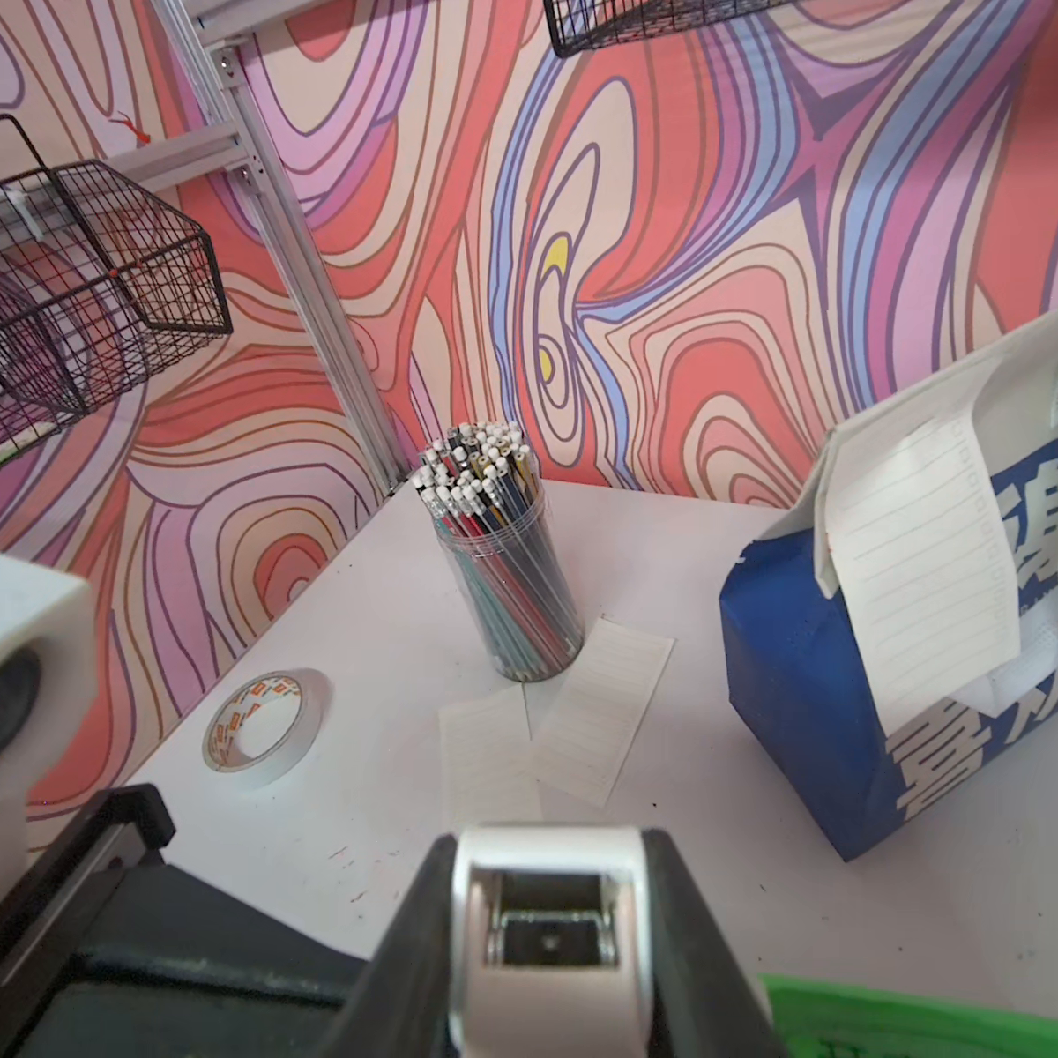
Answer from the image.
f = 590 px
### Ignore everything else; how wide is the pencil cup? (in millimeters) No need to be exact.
~72 millimeters

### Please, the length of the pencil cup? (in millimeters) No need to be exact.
~202 millimeters

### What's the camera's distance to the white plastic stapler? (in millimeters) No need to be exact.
~87 millimeters

